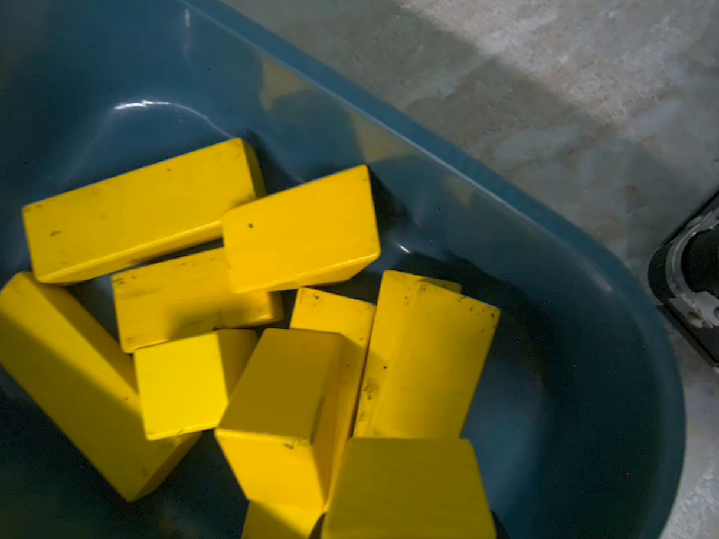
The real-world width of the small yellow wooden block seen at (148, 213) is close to 3.1 cm.
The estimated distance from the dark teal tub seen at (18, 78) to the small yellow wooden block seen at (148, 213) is 6.2 cm.
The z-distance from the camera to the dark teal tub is 14.2 cm.
